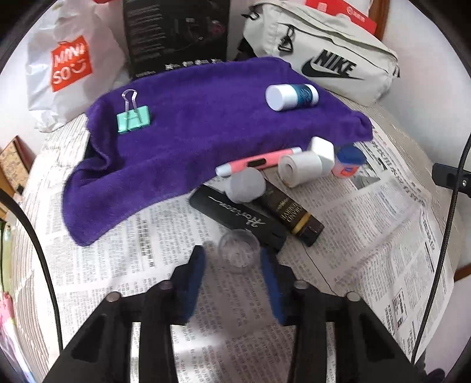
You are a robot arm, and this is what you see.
Compute the norm of the vector from the mint binder clip at (133,117) to the newspaper at (367,235).
Approximately 29.1 cm

Say how far the white roll at (299,169) is from the white-and-blue bottle at (291,92).
Approximately 13.1 cm

Work out how far the blue-capped bottle at (348,162) is from the grey cap at (245,185).
Approximately 11.2 cm

Out of the white-and-blue bottle at (291,92) and the pink pen, which is closer in?
The pink pen

Looking at the grey cap, how wide is it?
Approximately 3.0 cm

What's the camera's distance to the blue-capped bottle at (348,162)?
Approximately 14.9 cm

